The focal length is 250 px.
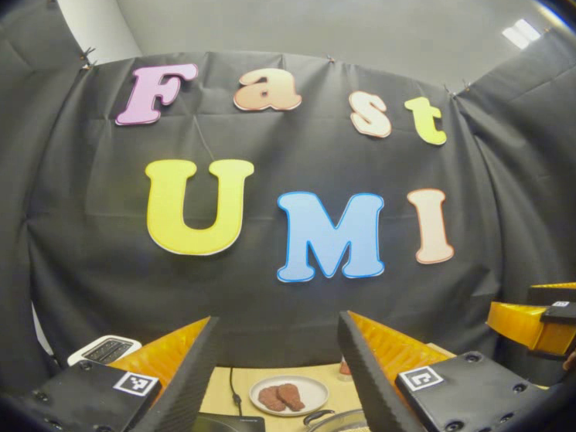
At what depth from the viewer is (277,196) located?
705 millimetres

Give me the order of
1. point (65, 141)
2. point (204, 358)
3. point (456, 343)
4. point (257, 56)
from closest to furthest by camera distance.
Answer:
point (204, 358) → point (65, 141) → point (456, 343) → point (257, 56)

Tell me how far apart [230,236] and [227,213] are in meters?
0.071

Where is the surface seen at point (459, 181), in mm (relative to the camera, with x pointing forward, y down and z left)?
(804, -147, -688)

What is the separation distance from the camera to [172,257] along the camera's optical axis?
0.640 m

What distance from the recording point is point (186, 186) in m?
0.670

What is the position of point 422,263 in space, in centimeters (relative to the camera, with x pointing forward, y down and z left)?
(74.0, 18.6, -46.0)

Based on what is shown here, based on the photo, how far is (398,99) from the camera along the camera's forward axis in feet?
2.849

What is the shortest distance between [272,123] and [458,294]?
0.968 meters

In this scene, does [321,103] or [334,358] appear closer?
[334,358]

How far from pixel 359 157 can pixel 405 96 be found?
1.608ft

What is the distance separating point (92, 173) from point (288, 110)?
2.325 feet

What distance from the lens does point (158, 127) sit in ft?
2.228

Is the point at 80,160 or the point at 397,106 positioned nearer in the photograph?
the point at 80,160

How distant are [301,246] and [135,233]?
492 mm

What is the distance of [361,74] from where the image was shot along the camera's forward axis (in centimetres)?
88.2

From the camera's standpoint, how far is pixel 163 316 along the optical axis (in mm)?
622

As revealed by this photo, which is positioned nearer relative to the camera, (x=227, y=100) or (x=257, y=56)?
(x=227, y=100)

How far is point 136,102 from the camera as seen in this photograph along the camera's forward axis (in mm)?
691

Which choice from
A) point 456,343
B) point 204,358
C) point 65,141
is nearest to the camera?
point 204,358

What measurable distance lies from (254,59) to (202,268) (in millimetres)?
961

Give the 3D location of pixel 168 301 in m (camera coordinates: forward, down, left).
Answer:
(0.630, 0.293, 0.347)

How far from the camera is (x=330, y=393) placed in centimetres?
48.9
